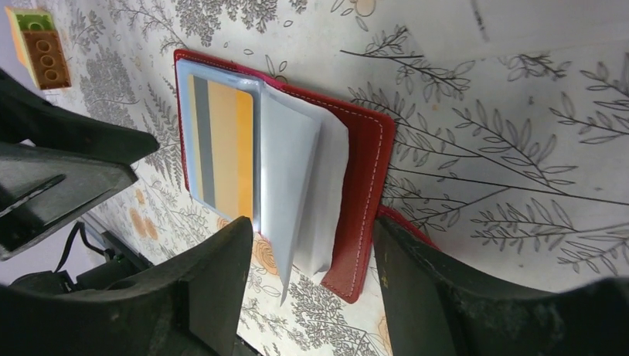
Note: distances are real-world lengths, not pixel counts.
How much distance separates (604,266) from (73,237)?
1.826ft

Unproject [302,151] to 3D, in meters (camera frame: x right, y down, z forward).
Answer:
(-0.005, -0.012, 0.148)

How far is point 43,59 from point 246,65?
1.130ft

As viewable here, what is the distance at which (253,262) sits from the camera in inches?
9.64

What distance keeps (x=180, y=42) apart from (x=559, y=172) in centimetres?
21.5

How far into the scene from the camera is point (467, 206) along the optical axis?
0.124 meters

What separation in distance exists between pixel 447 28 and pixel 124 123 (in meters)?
0.317

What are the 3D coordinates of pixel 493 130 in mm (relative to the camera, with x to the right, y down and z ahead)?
(59, -16, 110)

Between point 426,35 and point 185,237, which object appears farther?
point 185,237

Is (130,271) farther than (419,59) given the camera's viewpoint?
Yes

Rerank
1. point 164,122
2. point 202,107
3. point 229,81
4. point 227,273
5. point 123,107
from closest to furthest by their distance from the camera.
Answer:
point 227,273
point 229,81
point 202,107
point 164,122
point 123,107

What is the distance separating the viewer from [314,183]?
15.6 cm

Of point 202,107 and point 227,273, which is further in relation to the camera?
point 202,107

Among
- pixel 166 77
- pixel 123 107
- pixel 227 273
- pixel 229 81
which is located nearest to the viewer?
pixel 227 273

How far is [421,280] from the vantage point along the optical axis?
81 millimetres

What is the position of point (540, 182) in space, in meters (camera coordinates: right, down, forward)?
(0.072, 0.002, 0.106)

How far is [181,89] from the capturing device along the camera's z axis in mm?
205

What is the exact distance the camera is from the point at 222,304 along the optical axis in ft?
0.326

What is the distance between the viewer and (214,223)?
266 millimetres

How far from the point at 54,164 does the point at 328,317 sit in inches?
7.22

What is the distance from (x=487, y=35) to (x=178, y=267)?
0.369 feet

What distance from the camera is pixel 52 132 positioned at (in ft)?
0.758

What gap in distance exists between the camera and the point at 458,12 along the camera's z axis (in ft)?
0.346
